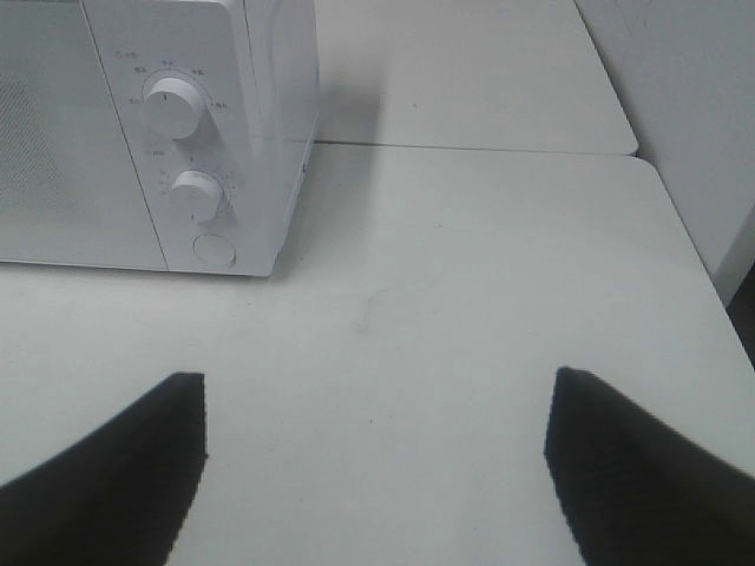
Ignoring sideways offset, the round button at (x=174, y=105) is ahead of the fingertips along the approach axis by 30.3 cm.
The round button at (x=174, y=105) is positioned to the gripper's left.
